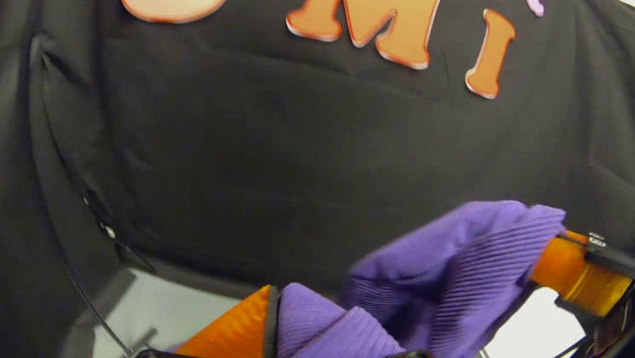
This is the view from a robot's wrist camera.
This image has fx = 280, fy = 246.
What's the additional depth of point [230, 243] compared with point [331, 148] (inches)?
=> That's about 4.0 inches.
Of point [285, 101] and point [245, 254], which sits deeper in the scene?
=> I'd go with point [245, 254].
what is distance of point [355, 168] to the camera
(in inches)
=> Its depth is about 27.5 inches.
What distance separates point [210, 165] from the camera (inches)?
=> The depth is 25.8 inches.
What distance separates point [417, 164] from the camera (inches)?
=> About 27.7 inches.
